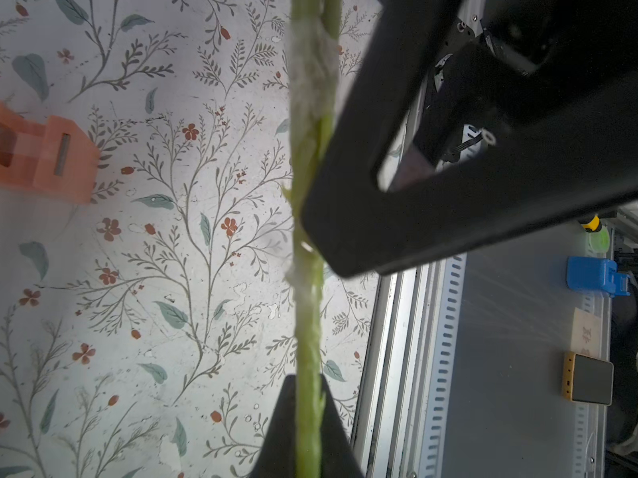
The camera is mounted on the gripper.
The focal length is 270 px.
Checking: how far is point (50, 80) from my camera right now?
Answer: approximately 197 millimetres
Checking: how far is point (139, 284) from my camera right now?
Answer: approximately 219 millimetres
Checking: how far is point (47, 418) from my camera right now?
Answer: approximately 193 millimetres
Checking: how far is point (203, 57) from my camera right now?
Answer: approximately 244 millimetres
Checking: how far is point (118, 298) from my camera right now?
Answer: approximately 213 millimetres
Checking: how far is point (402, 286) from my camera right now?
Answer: approximately 337 millimetres
